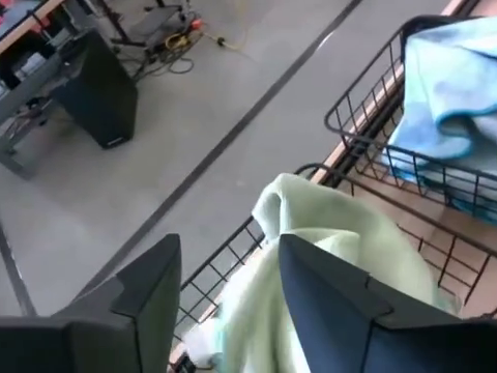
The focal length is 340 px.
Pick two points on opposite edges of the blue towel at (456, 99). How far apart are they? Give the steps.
Real size ≈ 22.5 cm
Edges: (456, 23), (456, 205)
Size in the image = 205 - 23 = 182 px
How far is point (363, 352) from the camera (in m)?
0.060
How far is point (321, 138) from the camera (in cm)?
166.2
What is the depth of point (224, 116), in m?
2.091
